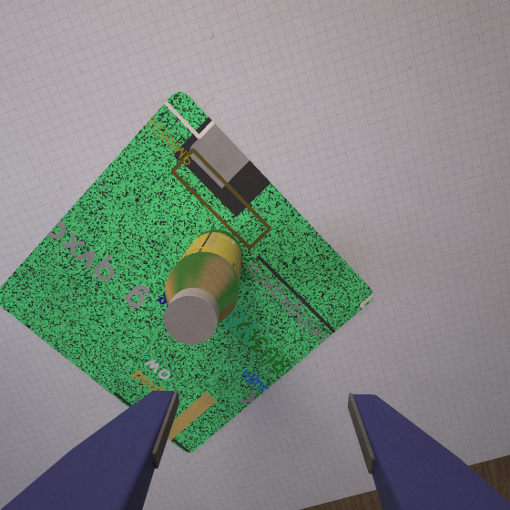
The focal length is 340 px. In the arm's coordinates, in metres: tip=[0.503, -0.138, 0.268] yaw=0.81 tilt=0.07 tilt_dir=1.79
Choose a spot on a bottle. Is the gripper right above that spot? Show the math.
Bottle: at (203, 287)
Spot straight below the gripper: (255, 250)
Error right in the picture: about -0.032 m
Error up in the picture: about 0.009 m, after correcting for the viewing angle (in raw pixels, the point is below the landing spot)
Picture right, in the arm's axes = (cos(yaw), sin(yaw)) = (cos(0.81), sin(0.81)) = (0.689, 0.724)
Picture up, in the arm's axes = (-sin(yaw), cos(yaw)) = (-0.724, 0.689)
Move = error right * picture right + error up * picture up = -0.032 * (0.689, 0.724) + 0.009 * (-0.724, 0.689) = (-0.029, -0.017) m
Target = tip + move = (0.503, -0.138) + (-0.029, -0.017) = (0.474, -0.155) m
Distance to move = sqrt((-0.029)^2 + (-0.017)^2) = 0.034 m
Lined up (within 0.02 m)? 0.034 >= 0.02, so no
